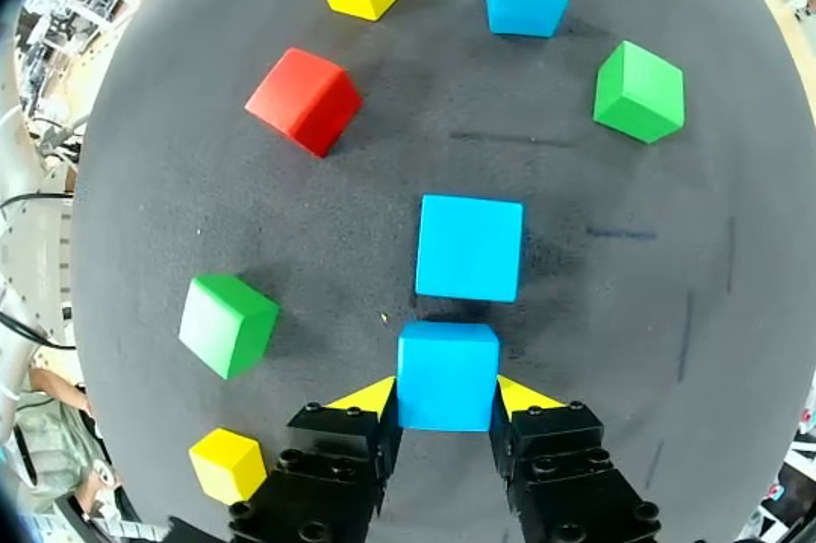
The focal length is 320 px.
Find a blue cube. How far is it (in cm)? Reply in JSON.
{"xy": [445, 377], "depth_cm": 8.7}
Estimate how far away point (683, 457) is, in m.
0.127
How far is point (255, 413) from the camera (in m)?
0.123
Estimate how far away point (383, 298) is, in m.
0.122
